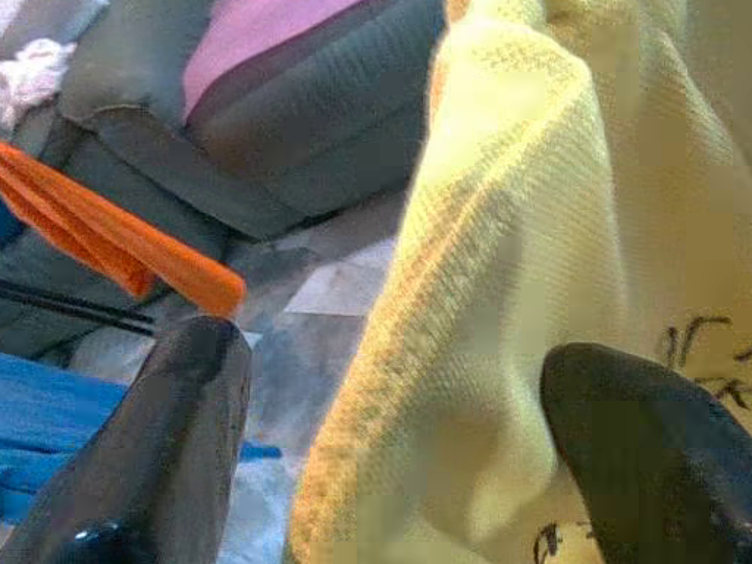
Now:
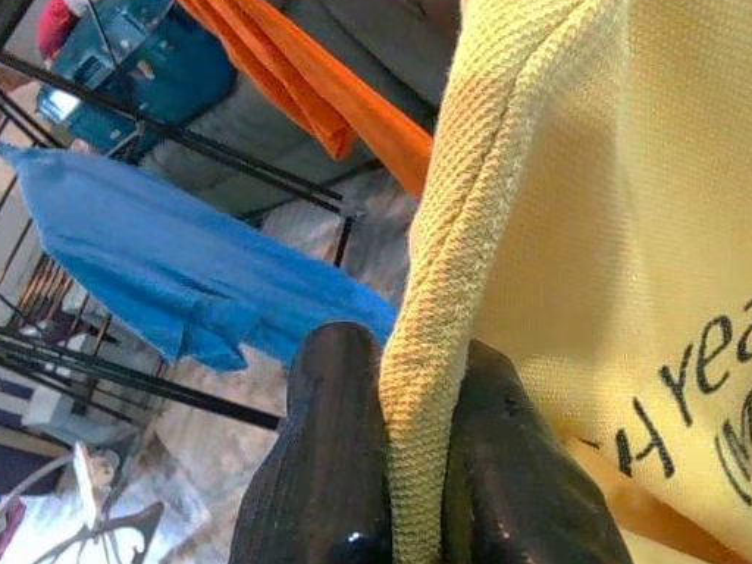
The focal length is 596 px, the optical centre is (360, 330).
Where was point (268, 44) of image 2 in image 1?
[54, 195]
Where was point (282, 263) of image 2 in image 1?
[95, 404]
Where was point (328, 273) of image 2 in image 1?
hidden
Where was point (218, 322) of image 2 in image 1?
[29, 485]
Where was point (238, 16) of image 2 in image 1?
[19, 171]
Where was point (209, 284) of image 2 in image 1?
[14, 445]
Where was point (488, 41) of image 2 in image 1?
moved
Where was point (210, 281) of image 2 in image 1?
[16, 441]
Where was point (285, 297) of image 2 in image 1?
hidden
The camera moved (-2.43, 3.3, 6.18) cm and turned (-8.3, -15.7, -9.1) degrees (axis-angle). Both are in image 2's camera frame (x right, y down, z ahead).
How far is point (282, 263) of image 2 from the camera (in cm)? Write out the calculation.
Same point in image 1: (95, 404)
Lens distortion: small
With the camera's turn undone = (95, 404) rotated by (8.3, 15.7, 9.1) degrees = (273, 288)
Disparity in y = 288 - 263 = 25 px
Pixels from centre = 288 - 330 = -42 px
Depth = (focal length × move down - pixels from centre × move ahead) / disparity = (596 × 3.3 - (-42) × 6.18) / 25 = (1966.8 - (-259.56)) / 25 = 2226.36 / 25 = 89.1 cm
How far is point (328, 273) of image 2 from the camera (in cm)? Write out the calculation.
Same point in image 1: hidden, so can't triangulate
Depth by eye ≈ 90.6 cm
